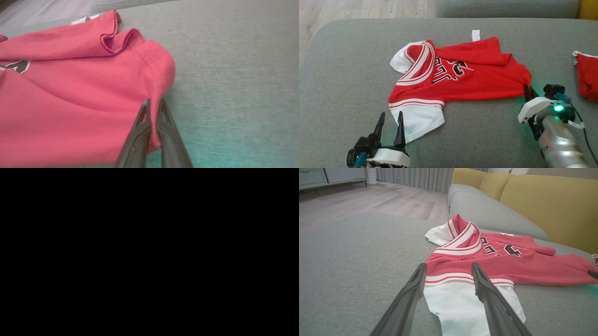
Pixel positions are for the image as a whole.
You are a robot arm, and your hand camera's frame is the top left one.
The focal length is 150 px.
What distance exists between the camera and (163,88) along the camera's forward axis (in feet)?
0.343

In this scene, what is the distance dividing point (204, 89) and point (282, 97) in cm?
5.8

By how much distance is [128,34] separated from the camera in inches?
6.86

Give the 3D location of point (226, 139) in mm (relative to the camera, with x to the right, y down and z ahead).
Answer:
(52, 38, 99)

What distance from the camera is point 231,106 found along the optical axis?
113 mm

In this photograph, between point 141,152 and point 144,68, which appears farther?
point 144,68

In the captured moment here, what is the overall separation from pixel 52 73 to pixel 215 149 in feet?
0.556

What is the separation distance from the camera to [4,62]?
199 millimetres

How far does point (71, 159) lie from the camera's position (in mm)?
101

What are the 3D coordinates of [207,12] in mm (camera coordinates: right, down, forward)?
(82, -100, 215)

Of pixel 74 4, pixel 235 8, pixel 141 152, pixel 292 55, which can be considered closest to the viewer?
pixel 141 152

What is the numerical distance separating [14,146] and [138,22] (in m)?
0.198

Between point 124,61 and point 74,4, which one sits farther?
point 74,4

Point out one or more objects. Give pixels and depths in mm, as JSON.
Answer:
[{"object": "cloth", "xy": [62, 106], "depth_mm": 123}]

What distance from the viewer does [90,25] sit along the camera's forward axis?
215 millimetres

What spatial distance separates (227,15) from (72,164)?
0.777 feet

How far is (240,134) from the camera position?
0.100 m

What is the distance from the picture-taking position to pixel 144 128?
3.06 inches
